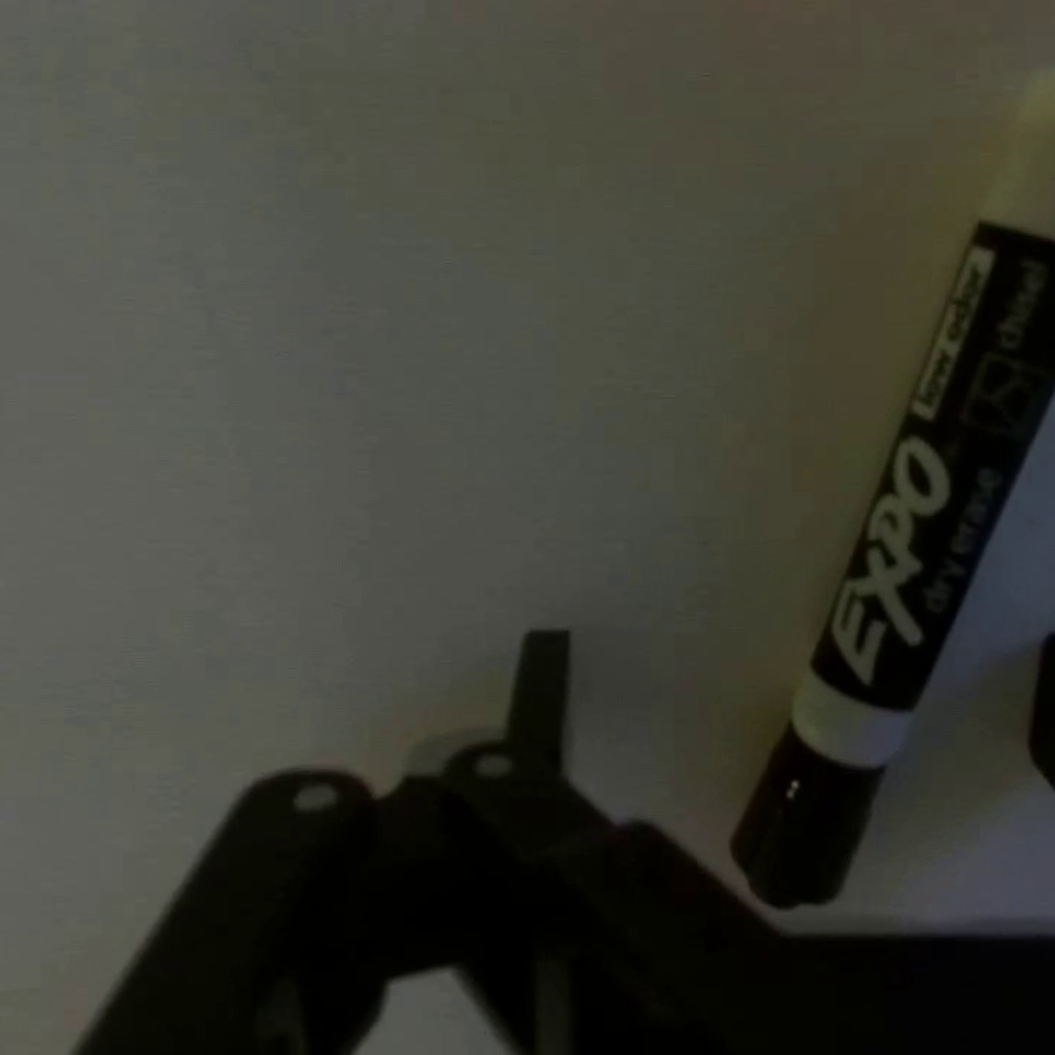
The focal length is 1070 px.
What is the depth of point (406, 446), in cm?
15.9
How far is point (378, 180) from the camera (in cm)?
14.6
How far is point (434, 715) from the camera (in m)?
0.174
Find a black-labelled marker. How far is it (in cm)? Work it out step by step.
Location: (956, 454)
Edges: (882, 471), (1000, 519)
Size in pixels = √((1000 - 882)² + (519 - 471)²) = 127 px
Physical size ≈ 1.6 cm
Distance from the camera = focal length × physical size / size in pixels = 1070 × 1.6 / 127 = 13.5 cm
